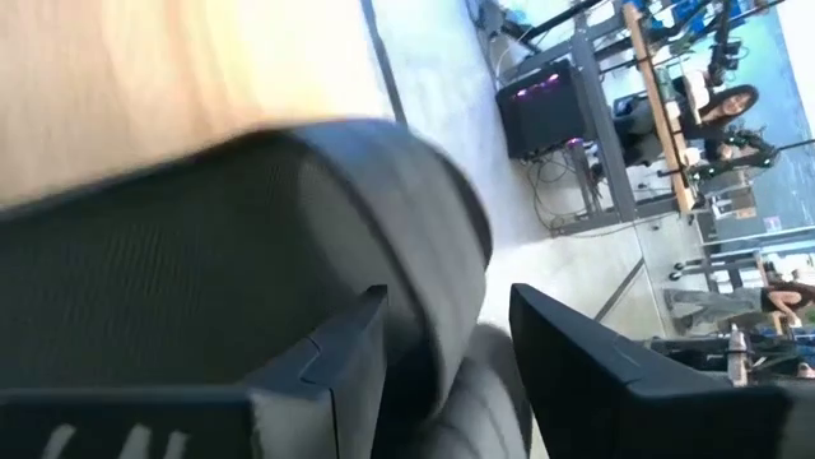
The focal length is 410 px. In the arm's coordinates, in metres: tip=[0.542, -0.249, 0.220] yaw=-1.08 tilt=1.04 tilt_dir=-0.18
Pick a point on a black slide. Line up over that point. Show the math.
Black slide: at (192, 256)
Spot straight below the gripper: (176, 351)
Error right in the picture ~ -0.046 m (as if seen from straight overhead; perspective puts the point's pixel right of the landing spot)
Error up in the picture ~ 0.016 m
Picture right, in the arm's axes = (cos(yaw), sin(yaw)) = (cos(-1.08), sin(-1.08)) = (0.471, -0.882)
Picture up, in the arm's axes = (-sin(yaw), cos(yaw)) = (0.882, 0.471)
Move = error right * picture right + error up * picture up = -0.046 * (0.471, -0.882) + 0.016 * (0.882, 0.471) = (-0.008, 0.048) m
Goal = tip + move = (0.542, -0.249) + (-0.008, 0.048) = (0.534, -0.201) m
Distance to move = sqrt((-0.008)**2 + 0.048**2) = 0.049 m
Lined up before the move (within 0.02 m)? 0.049 >= 0.02, so no
